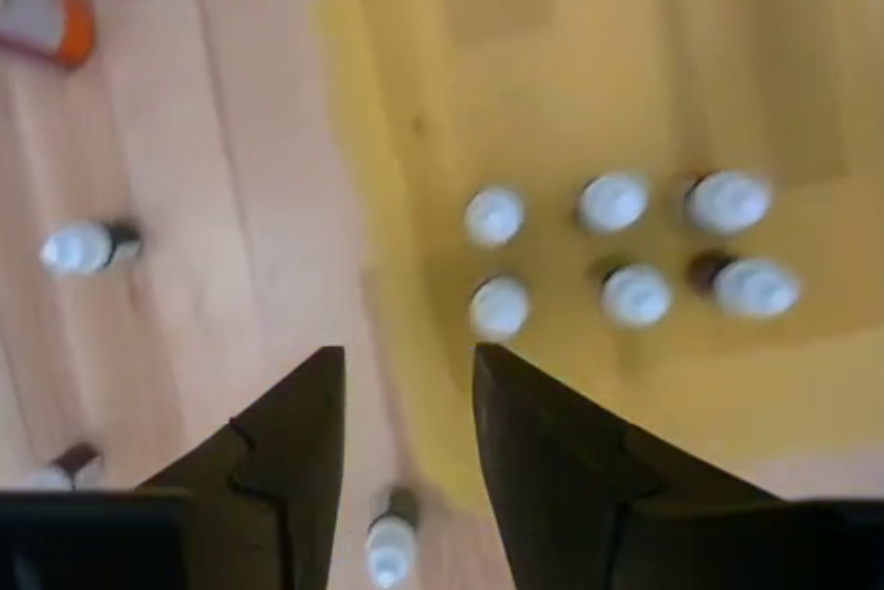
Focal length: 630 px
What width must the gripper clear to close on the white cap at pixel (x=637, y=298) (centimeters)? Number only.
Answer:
2.0
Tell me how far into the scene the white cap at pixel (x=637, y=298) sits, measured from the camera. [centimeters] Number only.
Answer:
19.2
